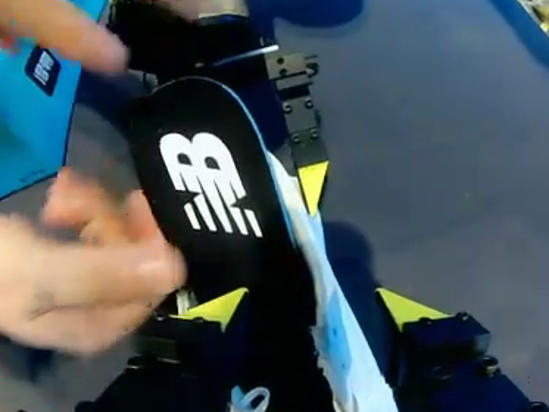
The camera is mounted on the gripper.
(1) Which of the two, pixel (x=543, y=275) or pixel (x=103, y=384), is further from the camera? Return JSON.
Solution: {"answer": "pixel (x=103, y=384)"}
(2) I need to know which of pixel (x=449, y=228) and pixel (x=468, y=30) is farther from the camera. Return JSON.
Solution: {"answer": "pixel (x=468, y=30)"}
(3) Say which is nearer to the lens: pixel (x=193, y=374) or pixel (x=108, y=356). Return JSON.
Solution: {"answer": "pixel (x=193, y=374)"}
(4) What's the camera depth reading for pixel (x=427, y=90) (centimetres)? Round it. Return JSON.
Solution: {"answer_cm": 26}
(5) Distance between pixel (x=543, y=275) and pixel (x=108, y=356) please
Answer in centimetres. Round it. Return JSON.
Solution: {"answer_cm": 39}
(6) how far between pixel (x=103, y=384) and pixel (x=427, y=90)
Answer in centimetres. Round it. Return JSON.
Solution: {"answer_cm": 42}
